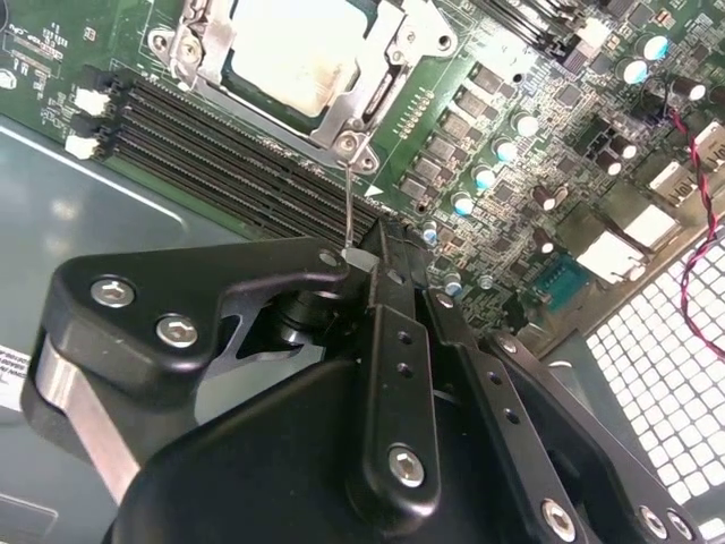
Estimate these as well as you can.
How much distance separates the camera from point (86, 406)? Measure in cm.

6.7

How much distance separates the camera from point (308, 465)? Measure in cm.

6.4

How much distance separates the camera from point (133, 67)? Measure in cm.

17.9

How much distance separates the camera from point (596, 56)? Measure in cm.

16.9

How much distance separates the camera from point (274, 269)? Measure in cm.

9.6

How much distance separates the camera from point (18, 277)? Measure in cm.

22.8

